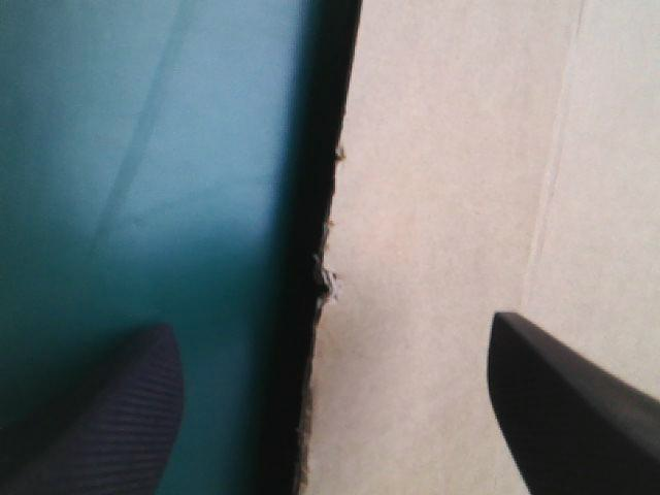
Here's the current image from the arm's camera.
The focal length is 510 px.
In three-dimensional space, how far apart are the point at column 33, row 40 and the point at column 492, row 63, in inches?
Approx. 5.0 inches
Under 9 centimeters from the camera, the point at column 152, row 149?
No
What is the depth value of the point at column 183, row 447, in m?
Approx. 0.127 meters
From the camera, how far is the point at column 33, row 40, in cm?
Approx. 9.7 centimeters
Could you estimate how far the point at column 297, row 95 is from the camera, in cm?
Approx. 12.8 centimeters
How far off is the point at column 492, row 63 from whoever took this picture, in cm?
Approx. 16.1 centimeters
